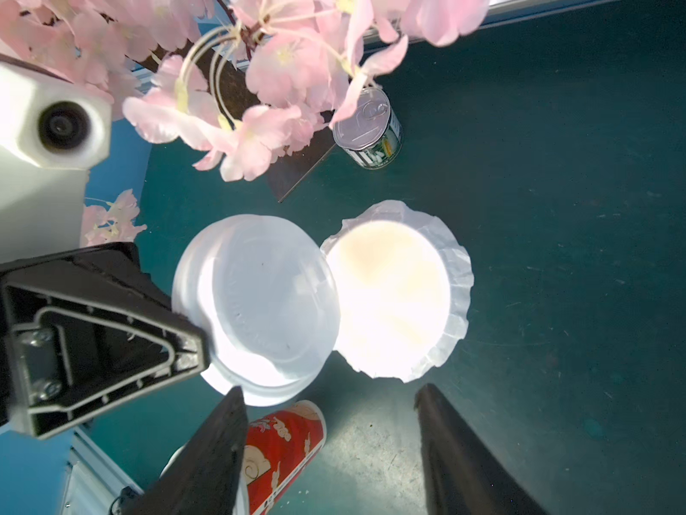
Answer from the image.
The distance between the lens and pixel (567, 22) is 12.7 in.
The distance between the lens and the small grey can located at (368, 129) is 13.6 in.
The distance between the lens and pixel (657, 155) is 11.1 in.
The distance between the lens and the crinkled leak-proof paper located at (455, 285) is 7.1 in.
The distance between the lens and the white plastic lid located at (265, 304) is 5.0 in.
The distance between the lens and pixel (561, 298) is 11.7 in.
